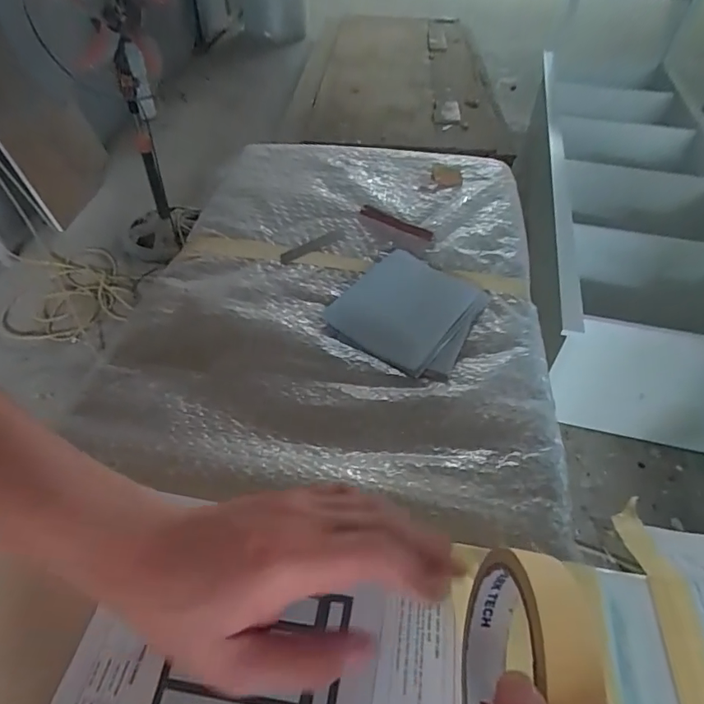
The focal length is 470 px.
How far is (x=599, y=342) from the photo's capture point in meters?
1.192

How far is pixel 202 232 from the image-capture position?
1.930 ft

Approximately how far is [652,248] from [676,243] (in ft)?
0.230

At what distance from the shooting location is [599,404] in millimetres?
1317

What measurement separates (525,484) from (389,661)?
176 mm

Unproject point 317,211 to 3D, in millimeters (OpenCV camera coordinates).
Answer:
(-45, -186, 628)

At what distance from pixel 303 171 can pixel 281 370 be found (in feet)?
1.312

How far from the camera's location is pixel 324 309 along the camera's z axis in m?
0.493

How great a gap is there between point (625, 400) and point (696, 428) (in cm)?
22.4

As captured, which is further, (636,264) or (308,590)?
(636,264)

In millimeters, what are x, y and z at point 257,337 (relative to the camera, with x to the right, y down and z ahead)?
(-93, -14, 462)

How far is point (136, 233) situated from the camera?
2.092m

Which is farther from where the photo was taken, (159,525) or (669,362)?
(669,362)

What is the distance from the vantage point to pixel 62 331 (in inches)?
64.19

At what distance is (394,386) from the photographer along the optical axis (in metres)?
0.424

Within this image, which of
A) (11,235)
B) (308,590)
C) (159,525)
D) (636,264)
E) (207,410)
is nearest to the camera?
(308,590)

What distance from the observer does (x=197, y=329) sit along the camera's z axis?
1.546ft

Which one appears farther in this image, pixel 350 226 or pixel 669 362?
pixel 669 362

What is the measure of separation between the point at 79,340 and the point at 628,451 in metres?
1.752

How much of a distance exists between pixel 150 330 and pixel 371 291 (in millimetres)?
229

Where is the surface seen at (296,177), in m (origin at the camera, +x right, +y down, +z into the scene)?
(-0.082, -0.258, 0.699)

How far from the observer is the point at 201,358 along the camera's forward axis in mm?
448

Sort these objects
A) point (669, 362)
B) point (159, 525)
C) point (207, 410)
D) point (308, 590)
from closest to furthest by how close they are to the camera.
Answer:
point (308, 590) < point (159, 525) < point (207, 410) < point (669, 362)
